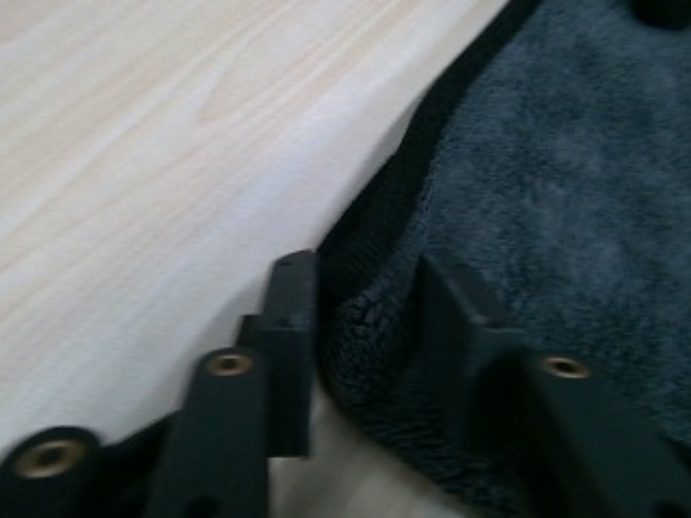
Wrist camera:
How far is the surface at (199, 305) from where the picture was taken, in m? 0.114 metres
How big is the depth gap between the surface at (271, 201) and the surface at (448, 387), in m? 0.049 metres
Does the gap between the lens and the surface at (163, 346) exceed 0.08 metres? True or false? true
